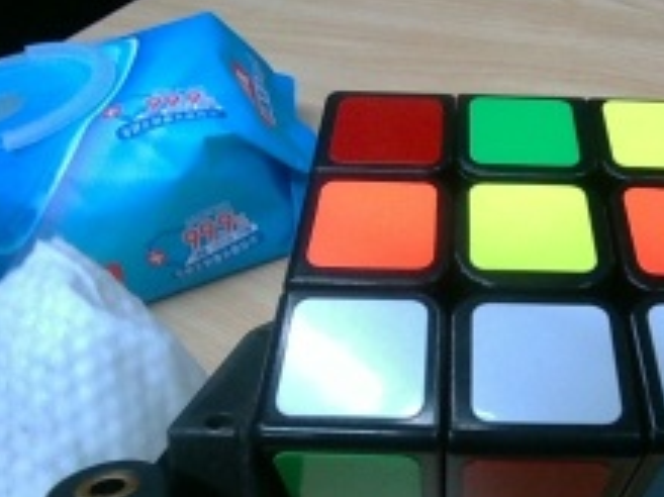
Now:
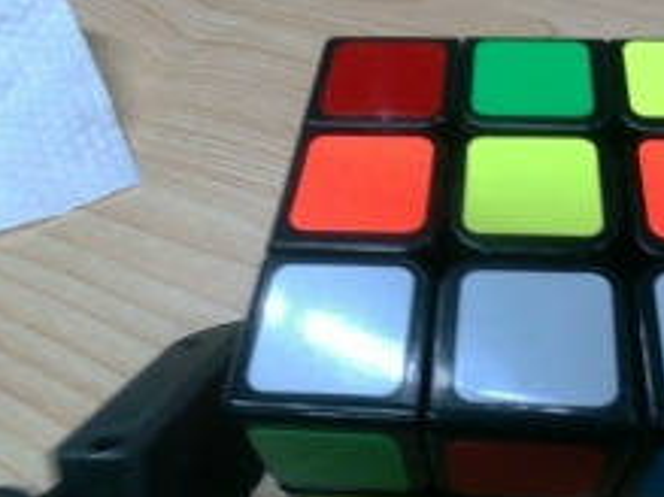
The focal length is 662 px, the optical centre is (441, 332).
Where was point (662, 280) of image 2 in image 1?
moved
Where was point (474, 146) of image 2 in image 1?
moved
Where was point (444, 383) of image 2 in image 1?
moved
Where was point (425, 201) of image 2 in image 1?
moved
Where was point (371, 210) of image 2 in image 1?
moved
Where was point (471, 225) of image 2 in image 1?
moved
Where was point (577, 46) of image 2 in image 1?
moved
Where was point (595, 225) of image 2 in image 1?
moved
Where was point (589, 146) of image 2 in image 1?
moved
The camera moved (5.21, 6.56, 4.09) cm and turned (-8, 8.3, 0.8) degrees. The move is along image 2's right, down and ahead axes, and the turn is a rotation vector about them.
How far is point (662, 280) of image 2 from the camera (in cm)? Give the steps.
Match in image 1: it moved, so can't triangulate
Estimated depth ~ 6.2 cm
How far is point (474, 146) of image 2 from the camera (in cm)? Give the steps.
Match in image 1: it moved, so can't triangulate
Estimated depth ~ 7.1 cm
